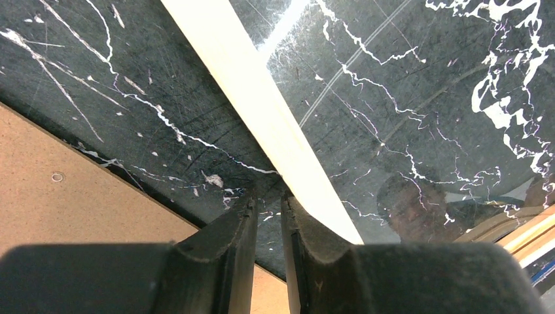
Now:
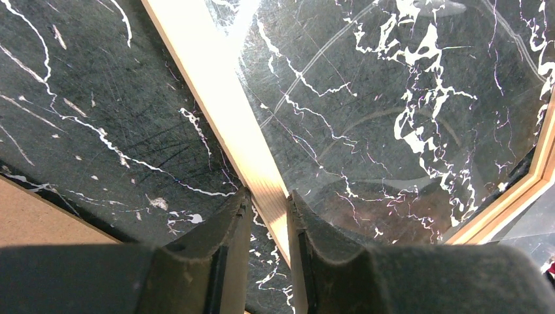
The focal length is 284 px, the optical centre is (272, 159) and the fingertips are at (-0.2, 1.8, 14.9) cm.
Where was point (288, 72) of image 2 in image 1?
[346, 39]
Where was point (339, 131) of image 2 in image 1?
[404, 103]
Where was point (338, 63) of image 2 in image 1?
[404, 25]
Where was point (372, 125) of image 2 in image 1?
[444, 96]
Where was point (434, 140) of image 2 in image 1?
[525, 113]
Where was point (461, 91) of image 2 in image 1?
out of view
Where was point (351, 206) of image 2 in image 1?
[416, 188]
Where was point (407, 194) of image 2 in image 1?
[486, 177]
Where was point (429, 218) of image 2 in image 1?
[514, 206]
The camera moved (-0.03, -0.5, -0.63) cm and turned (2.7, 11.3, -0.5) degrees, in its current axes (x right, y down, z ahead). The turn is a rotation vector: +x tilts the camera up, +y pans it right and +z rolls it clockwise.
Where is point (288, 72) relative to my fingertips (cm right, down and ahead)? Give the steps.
Same point in image 1: (346, 39)
Lens distortion: small
Without the rotation = (346, 39) rotated by (-2.7, -11.3, 0.5) degrees = (289, 58)
Disparity in y = 58 − 72 = -14 px
Pixels from centre = 58 − 159 = -101 px
Depth = (focal length × move down − pixels from centre × move ahead) ÷ disparity = (284 × (-0.5) − (-101) × (-0.63)) ÷ (-14) = (-142 − 63.63) ÷ (-14) = -205.63 ÷ (-14) = 14.7 cm
Right of the camera = (x − centre x) × depth ÷ focal length = (288 − 272) × 14.7 ÷ 284 = 0.8 cm
Down from the camera = (y − centre y) × depth ÷ focal length = (72 − 159) × 14.7 ÷ 284 = -4.5 cm
From the fingertips = (right, down, depth) − fingertips = (0.8, -4.5, 14.7) − (-0.2, 1.8, 14.9) = (1.0, -6.3, -0.2) cm
Would the fingertips close on that exact spot? no
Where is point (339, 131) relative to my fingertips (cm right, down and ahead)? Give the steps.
Same point in image 1: (404, 103)
Lens distortion: small
Without the rotation = (404, 103) rotated by (-2.7, -11.3, 0.5) degrees = (341, 121)
Disparity in y = 121 − 131 = -10 px
Pixels from centre = 121 − 159 = -38 px
Depth = (focal length × move down − pixels from centre × move ahead) ÷ disparity = (284 × (-0.5) − (-38) × (-0.63)) ÷ (-10) = (-142 − 23.94) ÷ (-10) = -165.94 ÷ (-10) = 16.6 cm
Right of the camera = (x − centre x) × depth ÷ focal length = (339 − 272) × 16.6 ÷ 284 = 3.9 cm
Down from the camera = (y − centre y) × depth ÷ focal length = (131 − 159) × 16.6 ÷ 284 = -1.6 cm
From the fingertips = (right, down, depth) − fingertips = (3.9, -1.6, 16.6) − (-0.2, 1.8, 14.9) = (4.1, -3.4, 1.7) cm
Would the fingertips close on that exact spot? no
